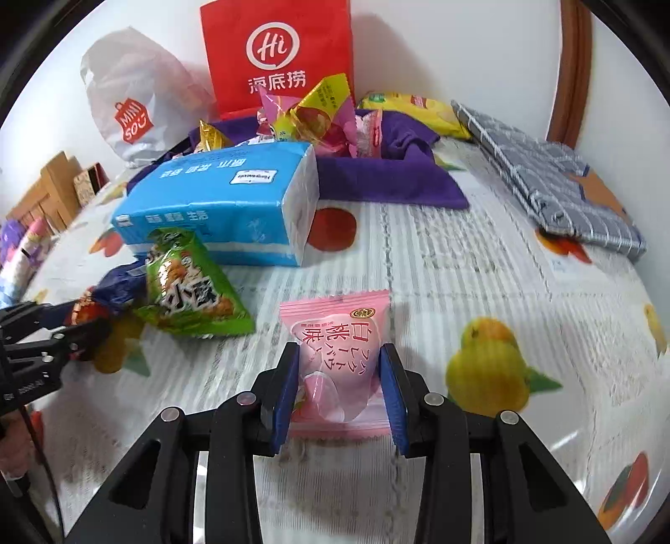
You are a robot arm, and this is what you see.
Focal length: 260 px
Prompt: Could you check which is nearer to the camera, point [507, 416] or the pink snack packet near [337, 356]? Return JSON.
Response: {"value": "point [507, 416]"}

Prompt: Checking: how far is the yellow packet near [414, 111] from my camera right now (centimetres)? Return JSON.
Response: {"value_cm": 32.5}

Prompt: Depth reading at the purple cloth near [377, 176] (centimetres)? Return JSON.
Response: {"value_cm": 19.7}

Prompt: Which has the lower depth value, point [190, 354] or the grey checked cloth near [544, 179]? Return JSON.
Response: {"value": "point [190, 354]"}

